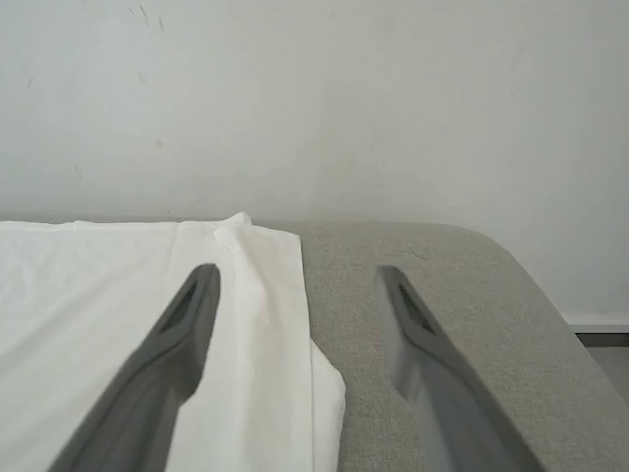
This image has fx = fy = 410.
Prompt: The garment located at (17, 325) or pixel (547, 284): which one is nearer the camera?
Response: When the garment located at (17, 325) and pixel (547, 284) are compared by distance to the camera, the closer is the garment located at (17, 325).

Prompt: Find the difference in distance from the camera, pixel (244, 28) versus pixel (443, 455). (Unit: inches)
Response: Pixel (244, 28) is more remote from the camera than pixel (443, 455) by 15.8 inches.

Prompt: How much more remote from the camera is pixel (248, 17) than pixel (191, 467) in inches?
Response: The additional distance from the camera to pixel (248, 17), beyond pixel (191, 467), is 8.7 inches.

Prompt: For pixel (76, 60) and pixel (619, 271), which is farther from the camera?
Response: Between pixel (76, 60) and pixel (619, 271), the one lying at greater depth is pixel (619, 271).

